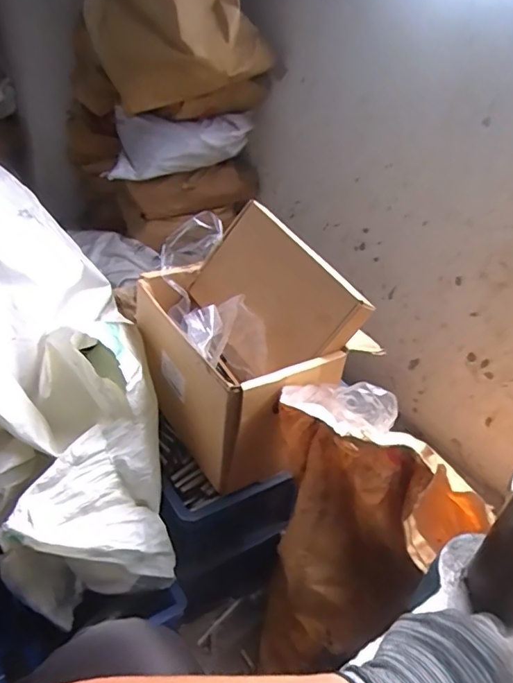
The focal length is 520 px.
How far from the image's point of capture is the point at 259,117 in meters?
1.402

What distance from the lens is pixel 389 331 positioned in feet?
4.204

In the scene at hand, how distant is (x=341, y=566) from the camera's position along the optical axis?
2.348ft

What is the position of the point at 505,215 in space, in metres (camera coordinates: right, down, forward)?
(0.460, -0.232, 0.961)

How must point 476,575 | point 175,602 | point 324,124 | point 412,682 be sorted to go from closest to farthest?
point 412,682 < point 476,575 < point 175,602 < point 324,124

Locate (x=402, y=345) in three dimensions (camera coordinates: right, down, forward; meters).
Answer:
(0.352, 0.010, 1.255)

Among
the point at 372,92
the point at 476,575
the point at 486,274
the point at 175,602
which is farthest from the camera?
the point at 372,92

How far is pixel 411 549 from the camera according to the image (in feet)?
2.130

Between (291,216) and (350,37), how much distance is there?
1.457ft

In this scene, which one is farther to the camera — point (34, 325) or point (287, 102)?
point (287, 102)

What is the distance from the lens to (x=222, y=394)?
2.092 ft

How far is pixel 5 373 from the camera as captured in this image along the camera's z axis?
62.5 centimetres

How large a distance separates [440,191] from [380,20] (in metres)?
0.375

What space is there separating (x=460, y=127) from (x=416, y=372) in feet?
1.750

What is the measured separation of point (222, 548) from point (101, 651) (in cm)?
43.2

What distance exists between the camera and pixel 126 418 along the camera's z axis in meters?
0.720

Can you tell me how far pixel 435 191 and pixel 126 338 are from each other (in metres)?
0.697

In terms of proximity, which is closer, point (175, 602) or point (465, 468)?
point (175, 602)

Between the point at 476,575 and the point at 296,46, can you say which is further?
the point at 296,46

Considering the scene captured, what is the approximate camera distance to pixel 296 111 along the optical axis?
1334 millimetres

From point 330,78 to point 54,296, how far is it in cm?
82.1

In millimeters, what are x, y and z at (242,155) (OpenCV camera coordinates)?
(-38, -507, 1415)

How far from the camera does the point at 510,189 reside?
0.938 metres
